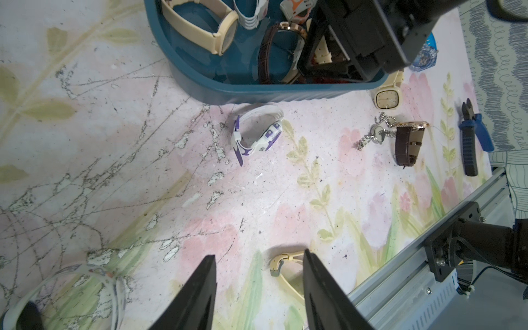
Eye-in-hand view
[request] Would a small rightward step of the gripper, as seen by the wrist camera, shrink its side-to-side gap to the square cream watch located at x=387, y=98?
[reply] yes
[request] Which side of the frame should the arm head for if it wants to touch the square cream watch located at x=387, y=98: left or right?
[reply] right
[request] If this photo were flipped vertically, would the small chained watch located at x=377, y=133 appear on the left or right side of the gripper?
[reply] right
